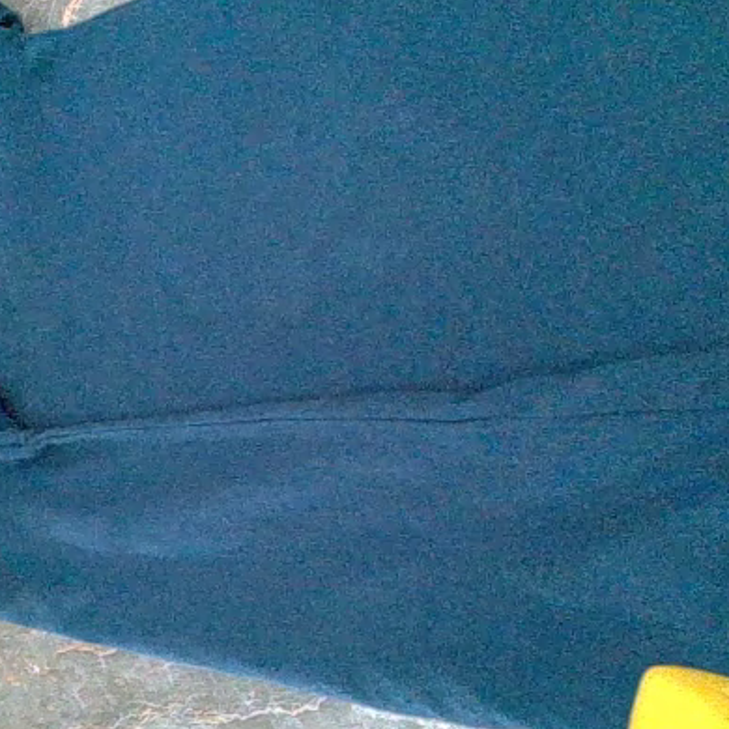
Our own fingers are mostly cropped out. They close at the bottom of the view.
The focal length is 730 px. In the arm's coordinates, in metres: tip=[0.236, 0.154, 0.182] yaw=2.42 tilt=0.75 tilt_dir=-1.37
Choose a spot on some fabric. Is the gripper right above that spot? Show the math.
Fabric: pixel (395, 348)
Spot straight below the gripper: (611, 528)
Error right in the image ≈ -0.075 m
Error up in the image ≈ 0.058 m
Image right, in the arm's axes = (cos(yaw), sin(yaw)) = (cos(2.42), sin(2.42)) = (-0.751, 0.661)
Image up, in the arm's axes = (-sin(yaw), cos(yaw)) = (-0.661, -0.751)
Move = error right × image right + error up × image up = -0.075 × (-0.751, 0.661) + 0.058 × (-0.661, -0.751) = (0.018, -0.093) m
Target = tip + move = (0.236, 0.154) + (0.018, -0.093) = (0.254, 0.061) m
Length of the move = √(0.018² + (-0.093)²) = 0.095 m
Lined up (within 0.02 m)? 0.095 ≥ 0.02, so no
